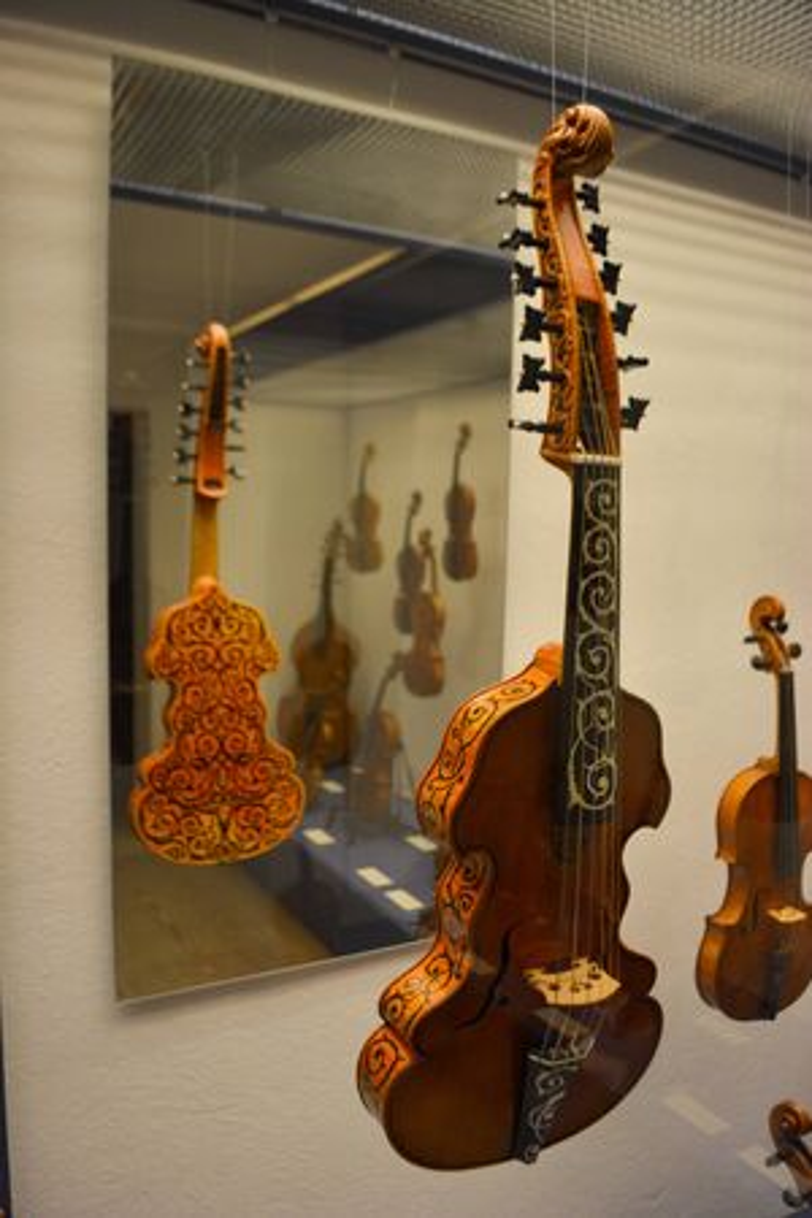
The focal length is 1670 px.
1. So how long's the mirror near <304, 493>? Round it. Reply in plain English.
The length of the mirror near <304, 493> is about 81 cm.
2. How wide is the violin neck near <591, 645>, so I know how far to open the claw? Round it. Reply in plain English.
The estimated width of the violin neck near <591, 645> is 4 cm.
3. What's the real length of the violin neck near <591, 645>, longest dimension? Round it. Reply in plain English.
Along its longest axis, the violin neck near <591, 645> measures 26 cm.
